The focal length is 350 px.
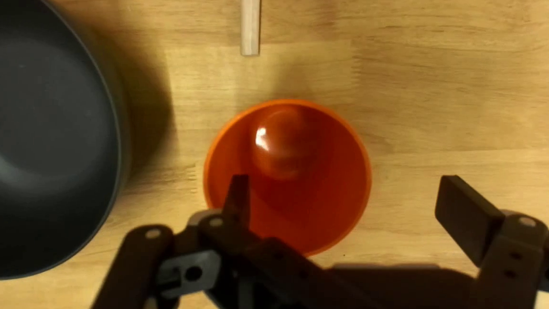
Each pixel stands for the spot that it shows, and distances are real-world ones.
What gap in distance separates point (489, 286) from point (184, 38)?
20.9 cm

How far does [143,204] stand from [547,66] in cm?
28.7

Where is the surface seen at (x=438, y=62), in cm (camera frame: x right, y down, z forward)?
(10.5, -5.9, 22.1)

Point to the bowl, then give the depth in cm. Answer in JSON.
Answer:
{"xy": [34, 110], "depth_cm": 24.0}

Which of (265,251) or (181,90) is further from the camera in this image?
(181,90)

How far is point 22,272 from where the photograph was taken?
20.1 cm

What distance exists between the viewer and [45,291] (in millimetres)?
283

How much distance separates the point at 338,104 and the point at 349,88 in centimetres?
1.3

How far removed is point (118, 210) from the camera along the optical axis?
26.1 cm

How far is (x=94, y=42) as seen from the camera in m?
0.183

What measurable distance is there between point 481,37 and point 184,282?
0.220m

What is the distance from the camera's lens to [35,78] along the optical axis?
0.234 metres

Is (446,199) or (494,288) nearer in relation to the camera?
(494,288)

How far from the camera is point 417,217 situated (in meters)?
0.251

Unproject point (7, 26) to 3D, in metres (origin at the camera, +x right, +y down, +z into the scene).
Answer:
(-0.163, -0.078, 0.216)

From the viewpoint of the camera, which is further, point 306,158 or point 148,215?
point 148,215

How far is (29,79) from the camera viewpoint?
0.234 m

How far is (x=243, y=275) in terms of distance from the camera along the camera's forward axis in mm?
93
